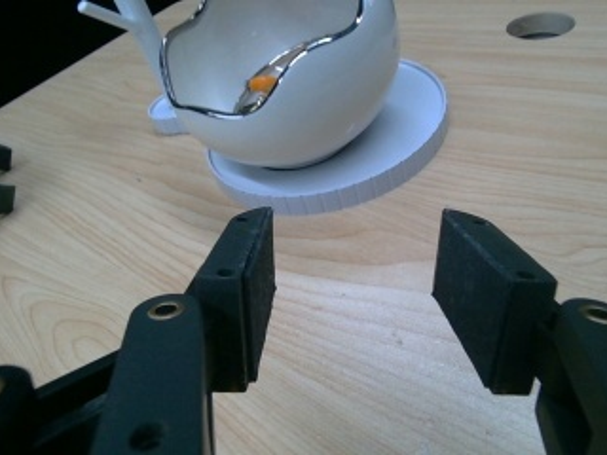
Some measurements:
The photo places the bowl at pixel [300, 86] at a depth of 7 in.
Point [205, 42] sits 11 in from the camera.
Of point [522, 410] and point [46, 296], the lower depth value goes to point [522, 410].
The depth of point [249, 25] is 11 in.
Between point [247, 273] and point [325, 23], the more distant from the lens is point [325, 23].
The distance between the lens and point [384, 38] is 8 in.
